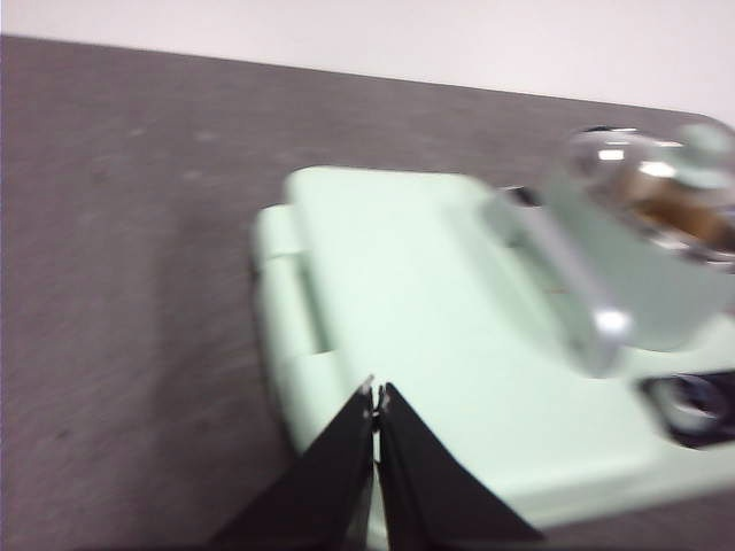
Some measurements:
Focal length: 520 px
Operator: Is point [663, 339] more distant from the camera than 70 cm? True or false?
Robot: False.
Operator: Is the steel dial at [695, 404] more distant from the camera than 10 cm? True or false?
Robot: True.
Operator: Is point [396, 132] more distant from the camera than 110 cm? True or false?
Robot: False.
Operator: Is point [343, 225] more distant from the camera than 40 cm? True or false?
Robot: False.
Operator: Is point [47, 296] more distant from the camera than 50 cm? True or false?
Robot: False.
